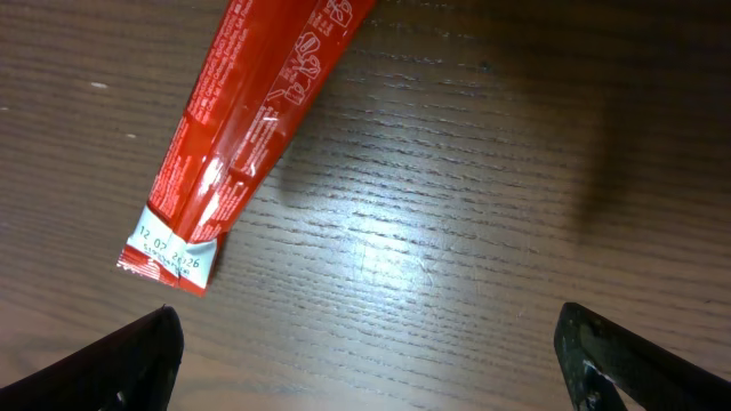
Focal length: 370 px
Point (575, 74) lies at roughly 0.091 metres from the camera.
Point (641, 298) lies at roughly 0.115 metres from the camera.
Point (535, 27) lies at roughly 0.088 metres from the camera.
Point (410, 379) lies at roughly 0.153 metres from the camera.
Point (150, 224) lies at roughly 0.126 metres from the camera.
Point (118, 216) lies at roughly 0.144 metres from the camera.
